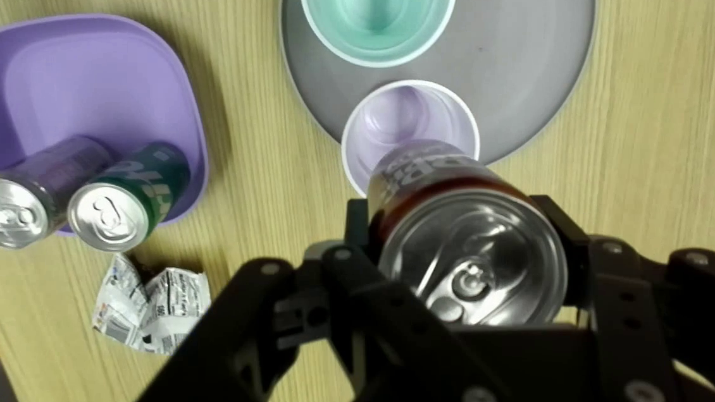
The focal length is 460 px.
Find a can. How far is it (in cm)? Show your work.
Location: (18, 200)
Edges: (27, 158), (59, 227)
Span in pixels = sqrt((59 - 27)^2 + (227 - 158)^2) = 76 px
Physical span ≈ 5.4 cm
Depth = focal length * physical span / span in pixels = 460 * 5.4 / 76 = 32.7 cm
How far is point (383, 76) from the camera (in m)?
0.407
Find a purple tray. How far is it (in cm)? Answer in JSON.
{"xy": [71, 75], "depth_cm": 39.5}
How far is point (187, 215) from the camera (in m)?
0.446
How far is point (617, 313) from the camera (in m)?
0.088
